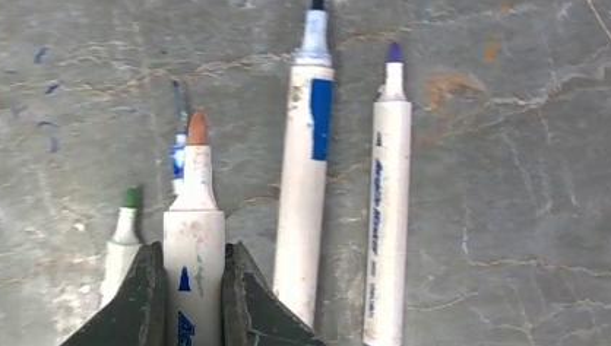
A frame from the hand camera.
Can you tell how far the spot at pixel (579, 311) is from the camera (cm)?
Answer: 23.5 cm
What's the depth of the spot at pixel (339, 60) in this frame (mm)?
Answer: 231 mm
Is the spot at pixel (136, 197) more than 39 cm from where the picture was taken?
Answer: No
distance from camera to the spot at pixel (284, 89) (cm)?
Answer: 23.1 cm
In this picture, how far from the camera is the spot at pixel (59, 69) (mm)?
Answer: 230 mm
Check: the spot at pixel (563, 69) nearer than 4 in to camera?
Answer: No
